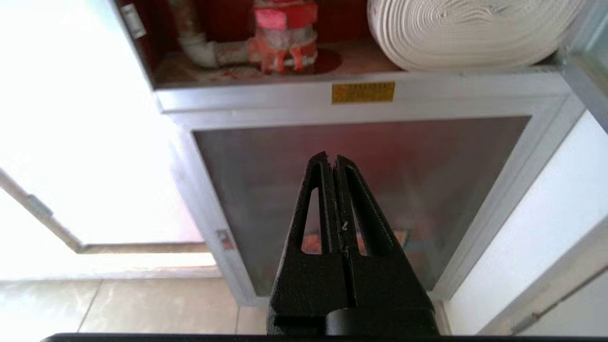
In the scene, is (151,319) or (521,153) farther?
(151,319)

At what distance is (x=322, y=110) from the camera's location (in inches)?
19.15

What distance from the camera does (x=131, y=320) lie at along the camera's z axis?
3.817ft

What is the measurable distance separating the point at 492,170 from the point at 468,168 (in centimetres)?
5.0

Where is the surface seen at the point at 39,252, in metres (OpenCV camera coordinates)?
(-1.011, 0.315, 1.158)

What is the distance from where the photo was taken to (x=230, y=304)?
1.201m

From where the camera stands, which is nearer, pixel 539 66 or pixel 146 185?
pixel 539 66

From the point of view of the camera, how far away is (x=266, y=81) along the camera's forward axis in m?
0.464

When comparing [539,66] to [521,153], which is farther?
[521,153]

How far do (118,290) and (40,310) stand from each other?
0.953ft

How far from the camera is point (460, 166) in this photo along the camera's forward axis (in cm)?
58.0

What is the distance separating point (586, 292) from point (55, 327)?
1620mm

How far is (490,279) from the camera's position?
2.528ft

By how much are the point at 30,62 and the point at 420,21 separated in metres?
0.787

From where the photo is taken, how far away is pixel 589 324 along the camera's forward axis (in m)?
0.524

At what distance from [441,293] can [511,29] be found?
820 mm

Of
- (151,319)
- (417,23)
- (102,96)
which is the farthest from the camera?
(151,319)

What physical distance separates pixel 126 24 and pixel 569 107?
658 mm

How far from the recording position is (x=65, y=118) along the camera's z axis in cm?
76.1

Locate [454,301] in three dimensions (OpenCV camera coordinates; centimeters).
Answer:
(47.8, 42.5, 98.6)

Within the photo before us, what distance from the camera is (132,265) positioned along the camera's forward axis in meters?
1.220

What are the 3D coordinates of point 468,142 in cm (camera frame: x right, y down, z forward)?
(28.4, -4.9, 53.7)

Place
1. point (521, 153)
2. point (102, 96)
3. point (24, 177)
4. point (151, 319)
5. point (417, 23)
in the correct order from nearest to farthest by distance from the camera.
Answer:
point (417, 23)
point (521, 153)
point (102, 96)
point (24, 177)
point (151, 319)
